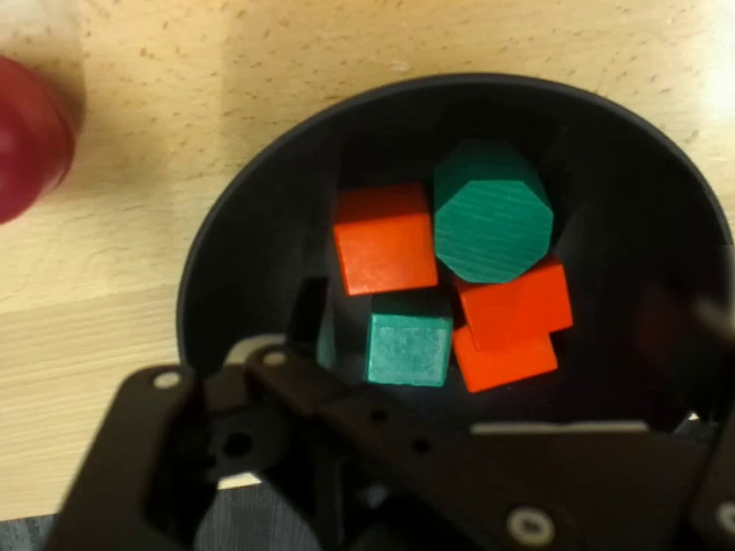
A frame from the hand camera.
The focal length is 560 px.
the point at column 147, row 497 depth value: 79 millimetres.
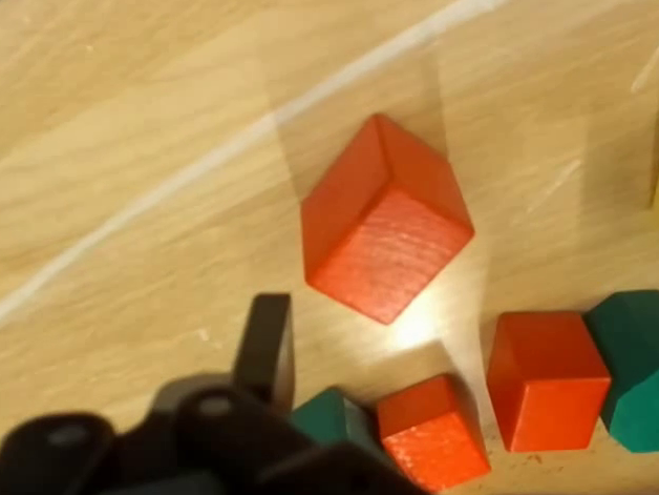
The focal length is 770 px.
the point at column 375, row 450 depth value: 253 millimetres.
